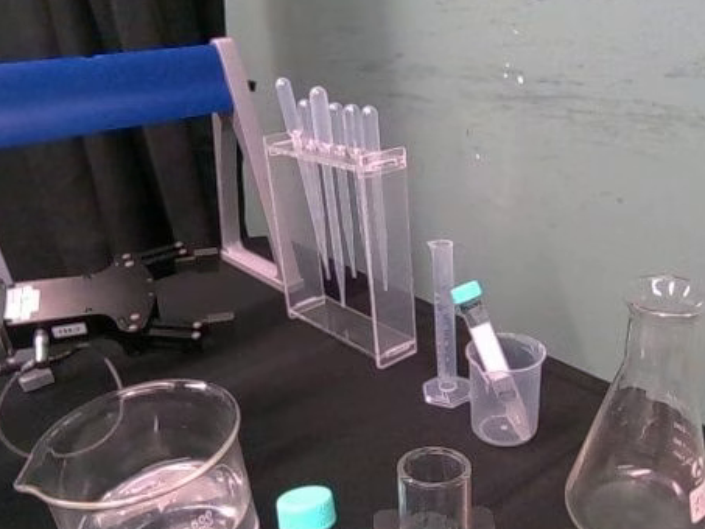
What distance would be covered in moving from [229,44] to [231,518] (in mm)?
545

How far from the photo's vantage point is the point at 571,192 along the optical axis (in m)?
0.798

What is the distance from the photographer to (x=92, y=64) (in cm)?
61.5

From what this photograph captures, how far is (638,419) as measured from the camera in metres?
0.312

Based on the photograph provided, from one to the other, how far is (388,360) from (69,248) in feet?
2.814

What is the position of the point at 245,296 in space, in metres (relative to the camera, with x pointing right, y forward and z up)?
(-0.126, 0.735, -0.039)

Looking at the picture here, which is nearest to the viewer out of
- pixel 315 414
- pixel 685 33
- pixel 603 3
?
pixel 315 414

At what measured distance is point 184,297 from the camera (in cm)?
74.9

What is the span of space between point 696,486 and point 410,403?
0.235 metres

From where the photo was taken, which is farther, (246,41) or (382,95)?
(246,41)

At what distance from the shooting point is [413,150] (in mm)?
1057

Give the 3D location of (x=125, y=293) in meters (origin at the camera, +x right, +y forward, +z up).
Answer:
(-0.164, 0.455, -0.022)

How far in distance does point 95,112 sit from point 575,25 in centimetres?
54.0

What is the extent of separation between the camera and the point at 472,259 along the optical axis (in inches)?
39.52

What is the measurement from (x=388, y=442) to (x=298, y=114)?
1.036ft

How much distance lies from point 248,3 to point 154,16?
0.532m

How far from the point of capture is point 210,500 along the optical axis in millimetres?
276

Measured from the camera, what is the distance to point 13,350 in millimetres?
438

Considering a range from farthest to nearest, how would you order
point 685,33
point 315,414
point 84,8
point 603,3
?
point 84,8 > point 603,3 > point 685,33 > point 315,414

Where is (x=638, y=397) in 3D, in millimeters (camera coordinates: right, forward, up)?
(153, 311, -71)

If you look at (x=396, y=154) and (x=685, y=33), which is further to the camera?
(x=685, y=33)

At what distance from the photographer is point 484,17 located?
84.8 cm

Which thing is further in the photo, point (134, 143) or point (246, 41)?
point (246, 41)
